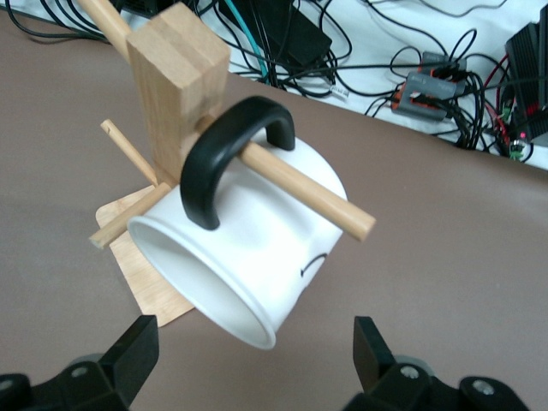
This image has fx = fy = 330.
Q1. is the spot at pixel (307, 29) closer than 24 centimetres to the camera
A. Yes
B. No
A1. B

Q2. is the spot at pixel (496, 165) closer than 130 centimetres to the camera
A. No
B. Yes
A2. B

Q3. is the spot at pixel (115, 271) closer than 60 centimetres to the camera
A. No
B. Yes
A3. B

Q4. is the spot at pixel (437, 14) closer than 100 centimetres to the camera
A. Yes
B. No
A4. A

